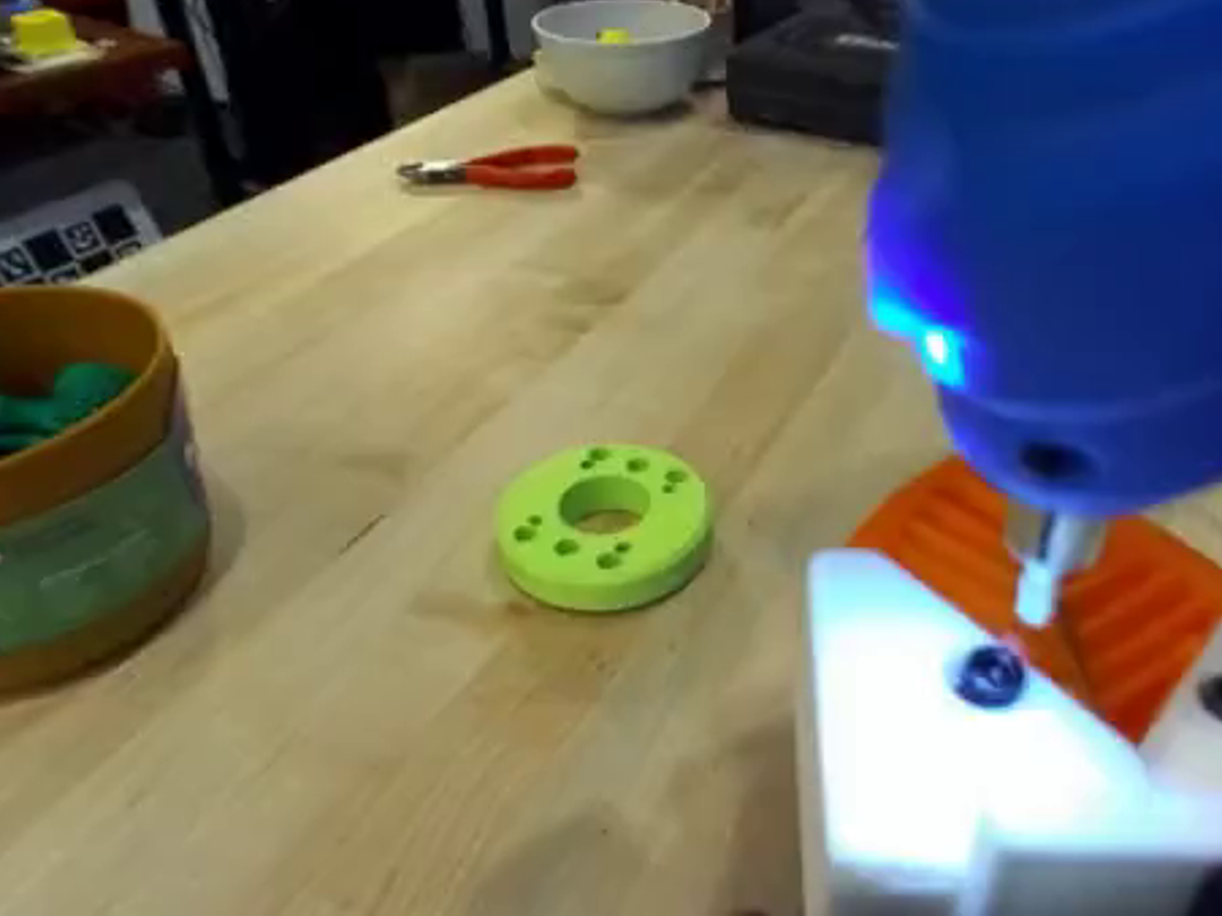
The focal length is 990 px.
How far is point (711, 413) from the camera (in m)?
0.50
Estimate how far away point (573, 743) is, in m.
0.34
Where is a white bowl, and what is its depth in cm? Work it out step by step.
Location: (624, 50)
Endpoints: (535, 56), (708, 56)
Size in pixels = 708 − 535 = 173 px
Actual size ≈ 14.4 cm
Distance = focal length × actual size / size in pixels = 990 × 14.4 / 173 = 82.4 cm
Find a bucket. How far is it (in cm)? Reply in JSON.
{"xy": [90, 551], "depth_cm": 33.3}
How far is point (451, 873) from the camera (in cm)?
29.9
